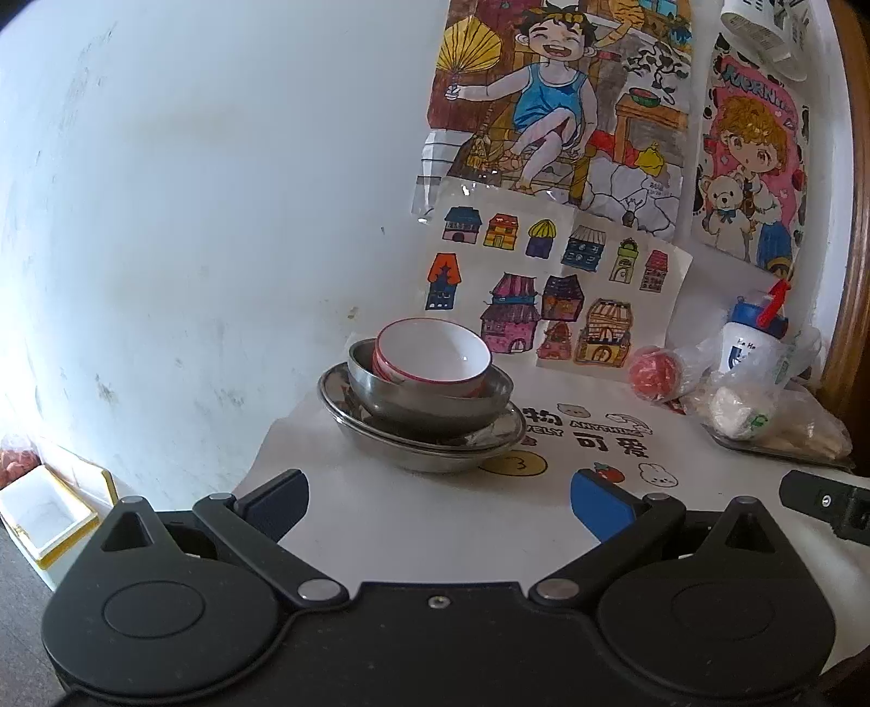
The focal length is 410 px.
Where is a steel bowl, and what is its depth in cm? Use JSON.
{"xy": [433, 416], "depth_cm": 26.6}
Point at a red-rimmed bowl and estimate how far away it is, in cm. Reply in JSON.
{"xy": [439, 357], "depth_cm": 30.6}
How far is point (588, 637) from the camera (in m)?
0.05
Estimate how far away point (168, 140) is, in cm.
47.0
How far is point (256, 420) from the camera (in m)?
0.62
